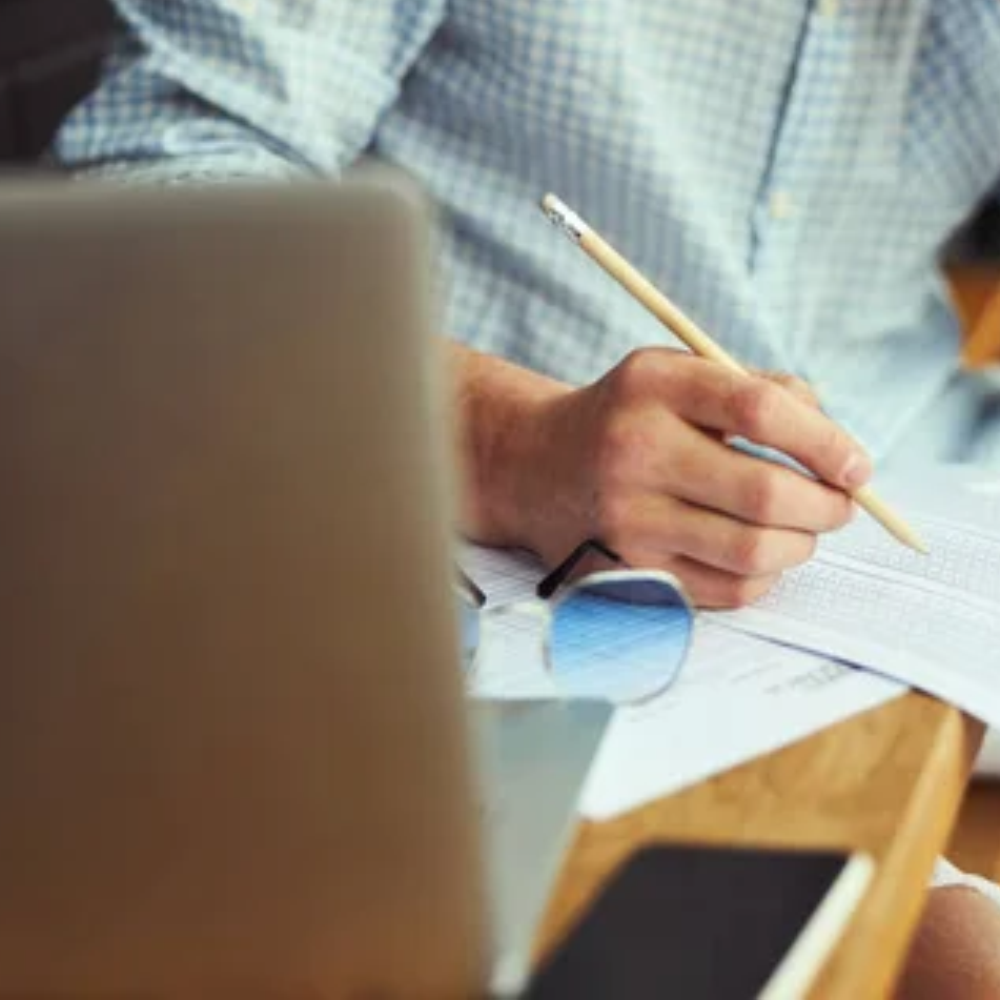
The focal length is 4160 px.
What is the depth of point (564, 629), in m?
1.247
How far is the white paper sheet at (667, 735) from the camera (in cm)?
120.7
